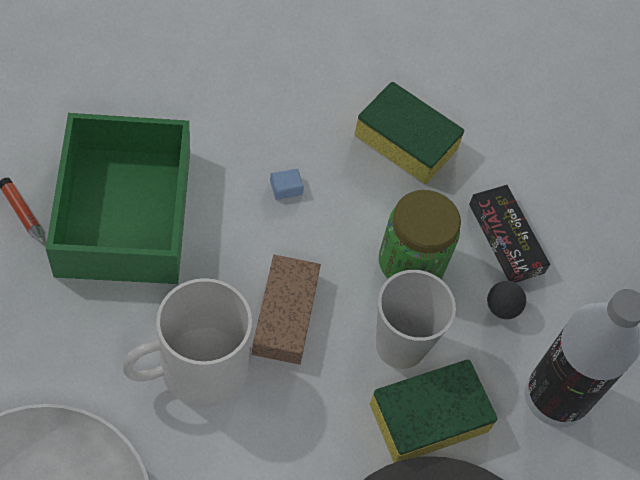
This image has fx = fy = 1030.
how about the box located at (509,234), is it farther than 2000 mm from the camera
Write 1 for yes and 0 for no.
0
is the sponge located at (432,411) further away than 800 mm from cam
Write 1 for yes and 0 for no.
1
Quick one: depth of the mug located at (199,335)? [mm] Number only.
1028
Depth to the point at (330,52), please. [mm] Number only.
1227
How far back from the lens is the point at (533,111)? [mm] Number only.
1212
